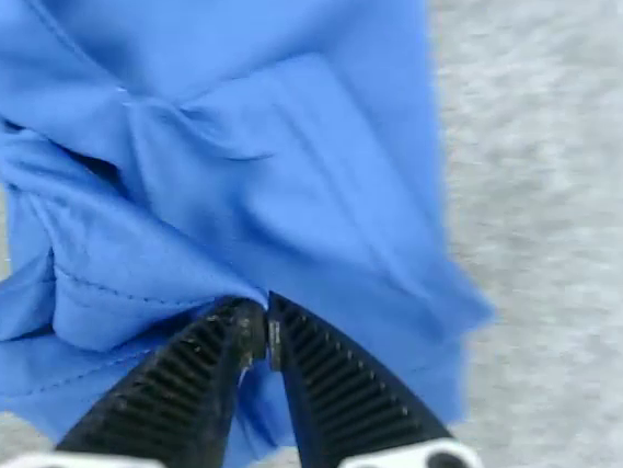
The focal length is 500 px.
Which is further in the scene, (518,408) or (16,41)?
(518,408)

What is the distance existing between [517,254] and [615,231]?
37 millimetres

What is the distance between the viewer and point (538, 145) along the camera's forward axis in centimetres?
16.8

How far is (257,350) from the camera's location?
124mm

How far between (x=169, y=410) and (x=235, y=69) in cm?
9.1

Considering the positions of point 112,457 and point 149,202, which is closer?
point 112,457

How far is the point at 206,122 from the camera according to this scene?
140 millimetres

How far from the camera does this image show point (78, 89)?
0.132 meters

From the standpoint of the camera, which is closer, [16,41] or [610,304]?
[16,41]

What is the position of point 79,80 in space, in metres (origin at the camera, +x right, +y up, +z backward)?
(-0.062, 0.041, -0.132)

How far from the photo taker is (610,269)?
0.193 meters

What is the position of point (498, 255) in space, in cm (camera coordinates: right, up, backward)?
(6.8, -0.8, -18.4)

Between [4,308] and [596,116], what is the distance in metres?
0.195

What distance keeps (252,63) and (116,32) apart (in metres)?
0.036

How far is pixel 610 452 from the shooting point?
0.238 m

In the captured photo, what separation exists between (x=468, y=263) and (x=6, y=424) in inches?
7.22

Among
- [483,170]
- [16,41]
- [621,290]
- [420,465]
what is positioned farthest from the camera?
[621,290]

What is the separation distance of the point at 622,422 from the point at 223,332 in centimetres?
21.0

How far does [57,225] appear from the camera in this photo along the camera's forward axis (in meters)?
0.138

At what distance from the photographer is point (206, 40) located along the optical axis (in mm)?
134

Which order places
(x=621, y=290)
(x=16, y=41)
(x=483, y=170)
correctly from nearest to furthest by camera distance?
(x=16, y=41)
(x=483, y=170)
(x=621, y=290)

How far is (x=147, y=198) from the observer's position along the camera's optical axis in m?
0.143

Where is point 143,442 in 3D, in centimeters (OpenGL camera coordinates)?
(-2.8, -3.5, -8.2)
